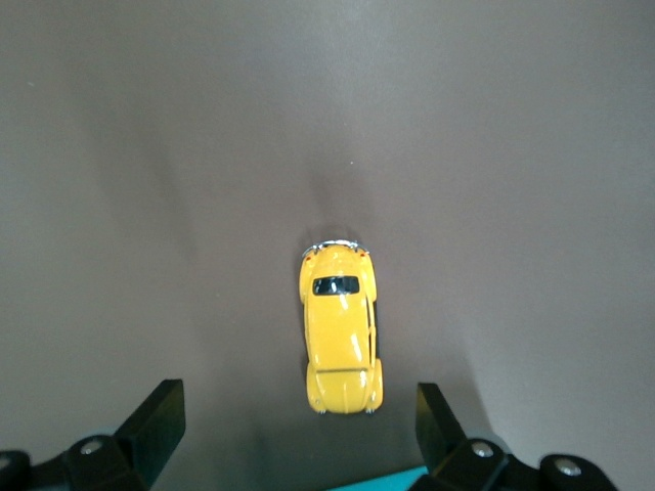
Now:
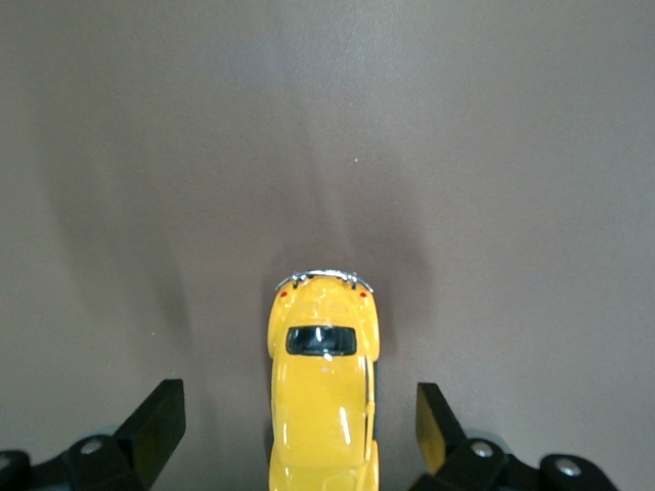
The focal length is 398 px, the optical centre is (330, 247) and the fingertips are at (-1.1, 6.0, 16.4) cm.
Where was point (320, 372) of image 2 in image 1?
[336, 306]
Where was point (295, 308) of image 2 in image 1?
[316, 266]
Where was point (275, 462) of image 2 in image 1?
[310, 375]
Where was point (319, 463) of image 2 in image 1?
[340, 370]
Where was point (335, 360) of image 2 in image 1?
[346, 297]
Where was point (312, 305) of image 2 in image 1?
[328, 263]
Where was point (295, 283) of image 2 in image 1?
[315, 251]
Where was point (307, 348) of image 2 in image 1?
[327, 290]
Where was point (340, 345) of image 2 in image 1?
[348, 287]
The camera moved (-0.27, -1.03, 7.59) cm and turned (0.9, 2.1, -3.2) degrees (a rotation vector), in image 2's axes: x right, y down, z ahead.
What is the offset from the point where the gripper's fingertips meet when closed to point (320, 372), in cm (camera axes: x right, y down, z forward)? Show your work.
Match in image 1: (336, 306)
Lens distortion: small
With the camera's turn undone = (336, 306) rotated by (-0.9, -2.1, 3.2) degrees = (318, 312)
Parallax in y = 312 - 372 = -60 px
Pixels from centre = 312 - 247 = 65 px
Depth = (focal length * move down - pixels from centre * move ahead) / parallax = (398 * (-1.03) - 65 * 7.59) / (-60) = (-409.94 - 493.35) / (-60) = -903.29 / (-60) = 15.1 cm
Right of the camera = (x - centre x) * depth / focal length = (320 - 330) * 15.1 / 398 = -0.4 cm
Down from the camera = (y - centre y) * depth / focal length = (372 - 247) * 15.1 / 398 = 4.7 cm
Offset = (right, down, depth) - fingertips = (-0.4, 4.7, 15.1) - (-1.1, 6.0, 16.4) = (0.7, -1.3, -1.3) cm
Between the fingers? maybe
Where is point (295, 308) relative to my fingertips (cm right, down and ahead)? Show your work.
Match in image 1: (316, 266)
Lens distortion: small
With the camera's turn undone = (316, 266) rotated by (-0.9, -2.1, 3.2) degrees = (300, 271)
Parallax in y = 271 - 308 = -37 px
Pixels from centre = 271 - 247 = 24 px
Depth = (focal length * move down - pixels from centre * move ahead) / parallax = (398 * (-1.03) - 24 * 7.59) / (-37) = (-409.94 - 182.16) / (-37) = -592.1 / (-37) = 16.0 cm
Right of the camera = (x - centre x) * depth / focal length = (295 - 330) * 16.0 / 398 = -1.4 cm
Down from the camera = (y - centre y) * depth / focal length = (308 - 247) * 16.0 / 398 = 2.5 cm
Offset = (right, down, depth) - fingertips = (-1.4, 2.5, 16.0) - (-1.1, 6.0, 16.4) = (-0.3, -3.5, -0.4) cm
Between the fingers? no
